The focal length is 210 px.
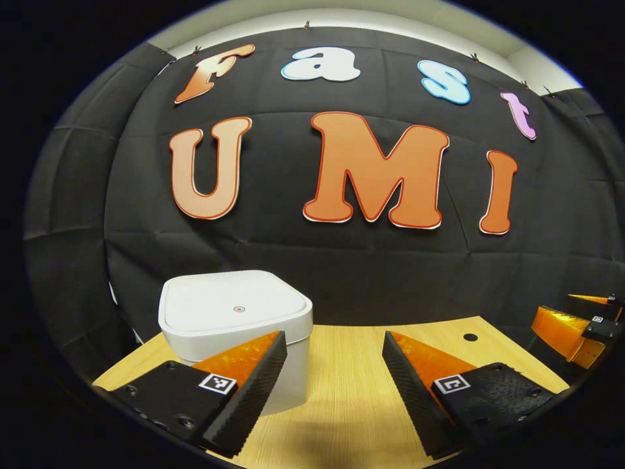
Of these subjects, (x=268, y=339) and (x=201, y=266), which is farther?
(x=201, y=266)

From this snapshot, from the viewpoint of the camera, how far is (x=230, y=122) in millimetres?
482

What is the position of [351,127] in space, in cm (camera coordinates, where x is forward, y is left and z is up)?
(45.8, -9.2, 31.0)

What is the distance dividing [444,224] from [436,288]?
23.8cm

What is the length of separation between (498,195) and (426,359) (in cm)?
65.6

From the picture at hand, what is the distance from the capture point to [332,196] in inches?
19.82

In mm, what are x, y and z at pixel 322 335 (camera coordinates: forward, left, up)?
(619, -26, -379)

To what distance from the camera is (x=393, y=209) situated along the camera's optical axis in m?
0.492

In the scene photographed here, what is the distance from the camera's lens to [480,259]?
506mm

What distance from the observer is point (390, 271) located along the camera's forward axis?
55.4 cm

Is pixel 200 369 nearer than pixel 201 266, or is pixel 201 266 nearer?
pixel 200 369

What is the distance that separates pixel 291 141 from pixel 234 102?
26.3 centimetres

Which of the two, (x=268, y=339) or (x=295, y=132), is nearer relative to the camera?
(x=268, y=339)

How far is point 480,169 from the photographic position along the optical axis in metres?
0.435

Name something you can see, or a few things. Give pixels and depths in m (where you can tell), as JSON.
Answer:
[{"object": "wooden desktop", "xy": [347, 404]}, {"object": "white garbage bin", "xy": [236, 319], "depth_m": 0.228}, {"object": "black cloth wall", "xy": [334, 260], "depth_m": 0.554}]

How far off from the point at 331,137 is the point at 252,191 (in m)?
0.256

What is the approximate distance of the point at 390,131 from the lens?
45.2 centimetres

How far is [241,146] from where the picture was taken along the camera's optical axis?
1.628ft
